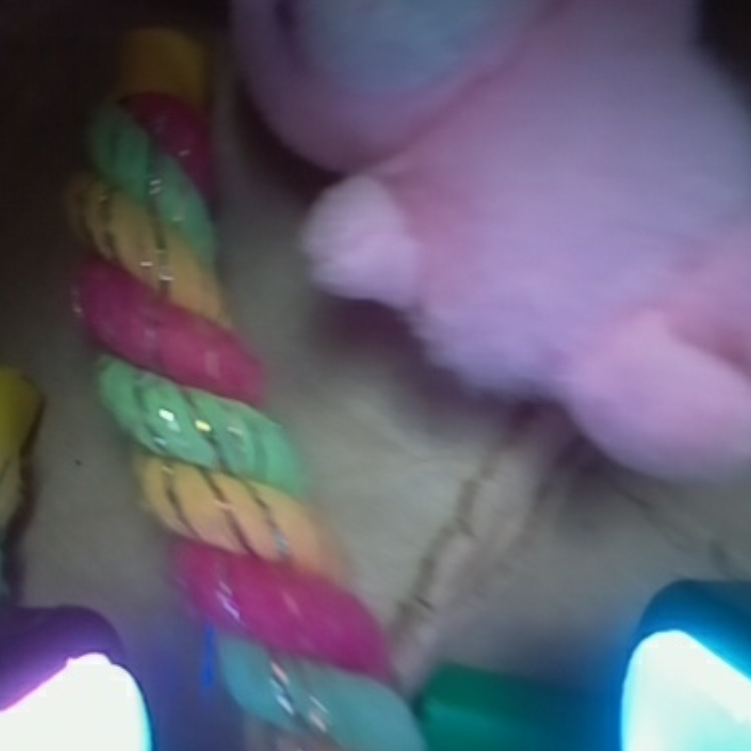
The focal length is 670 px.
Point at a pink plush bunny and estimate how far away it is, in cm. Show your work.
Position in the image: (556, 196)
Opposite edges: (341, 294), (730, 87)
Apparent size = sqrt((730 - 341)^2 + (294 - 87)^2) = 441 px
Real size: about 4.7 cm
Depth = focal length * real size / apparent size = 670 * 4.7 / 441 = 7.1 cm
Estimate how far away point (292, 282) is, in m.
0.096
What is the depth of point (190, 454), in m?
0.071
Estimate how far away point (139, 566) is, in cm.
9.4
